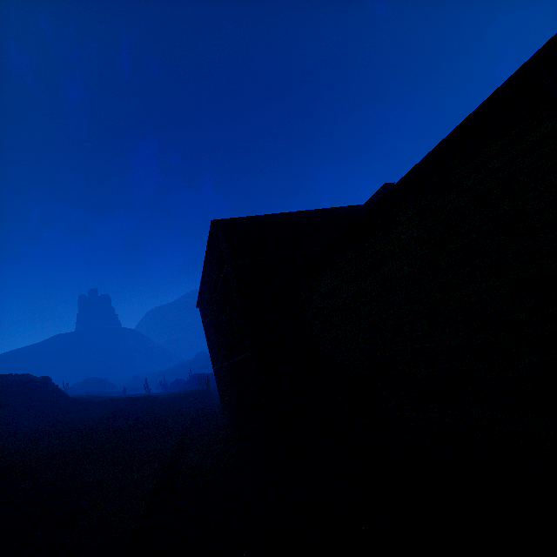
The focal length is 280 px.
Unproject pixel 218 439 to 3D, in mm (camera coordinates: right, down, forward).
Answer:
(-4254, 11521, 19875)

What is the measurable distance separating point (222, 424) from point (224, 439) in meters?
6.88

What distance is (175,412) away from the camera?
35.7 metres

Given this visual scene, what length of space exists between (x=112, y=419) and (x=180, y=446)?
20.7 metres

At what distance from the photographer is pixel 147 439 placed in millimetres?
24797

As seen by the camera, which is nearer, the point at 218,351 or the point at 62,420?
the point at 218,351

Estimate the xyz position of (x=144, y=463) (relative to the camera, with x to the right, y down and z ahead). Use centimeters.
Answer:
(-951, 1308, 1970)

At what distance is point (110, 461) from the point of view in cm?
1873

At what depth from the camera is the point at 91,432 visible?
24625 mm

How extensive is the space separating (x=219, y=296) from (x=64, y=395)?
4705 cm

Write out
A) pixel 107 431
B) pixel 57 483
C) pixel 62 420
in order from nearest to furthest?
pixel 57 483
pixel 107 431
pixel 62 420

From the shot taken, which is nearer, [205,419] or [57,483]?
[57,483]

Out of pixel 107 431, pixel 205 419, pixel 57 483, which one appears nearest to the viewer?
pixel 57 483

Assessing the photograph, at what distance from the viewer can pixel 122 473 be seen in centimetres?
1716

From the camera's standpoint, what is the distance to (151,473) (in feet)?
56.7

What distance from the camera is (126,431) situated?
26.3 metres

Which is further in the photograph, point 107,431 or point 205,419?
point 205,419

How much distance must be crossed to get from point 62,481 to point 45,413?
102 ft

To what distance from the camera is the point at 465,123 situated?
4.27m

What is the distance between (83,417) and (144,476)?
86.6 ft

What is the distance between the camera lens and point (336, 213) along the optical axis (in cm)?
1528

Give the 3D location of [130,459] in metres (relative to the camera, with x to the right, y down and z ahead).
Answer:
(-10.40, 12.65, 19.52)

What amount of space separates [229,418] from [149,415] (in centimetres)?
2167
